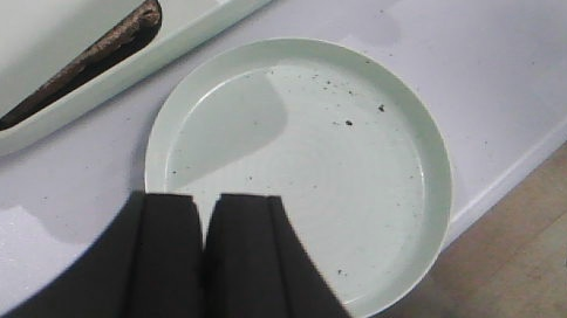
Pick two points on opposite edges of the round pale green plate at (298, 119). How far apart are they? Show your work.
Real size: about 18.3 cm
Edges: (184, 78), (443, 238)
Size in pixels = sqrt((443 - 184)^2 + (238 - 78)^2) = 304 px
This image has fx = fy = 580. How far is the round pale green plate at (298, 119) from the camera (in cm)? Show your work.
Depth = focal length * real size / size in pixels = 580 * 18.3 / 304 = 34.9 cm
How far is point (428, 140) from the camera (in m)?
0.364
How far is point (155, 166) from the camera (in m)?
0.364
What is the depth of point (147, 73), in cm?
37.4
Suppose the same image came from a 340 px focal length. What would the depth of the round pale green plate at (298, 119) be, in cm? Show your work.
Depth = focal length * real size / size in pixels = 340 * 18.3 / 304 = 20.5 cm
